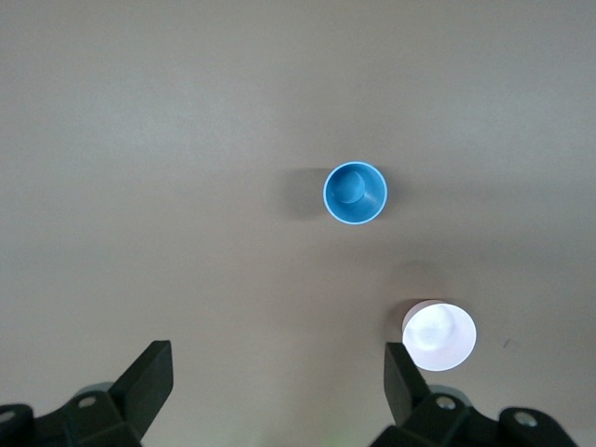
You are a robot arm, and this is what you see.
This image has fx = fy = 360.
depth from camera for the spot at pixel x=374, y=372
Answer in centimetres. I'd say 64.6 cm.
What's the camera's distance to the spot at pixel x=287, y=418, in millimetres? 667 mm from the camera.
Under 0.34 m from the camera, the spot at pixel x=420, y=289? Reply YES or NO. NO
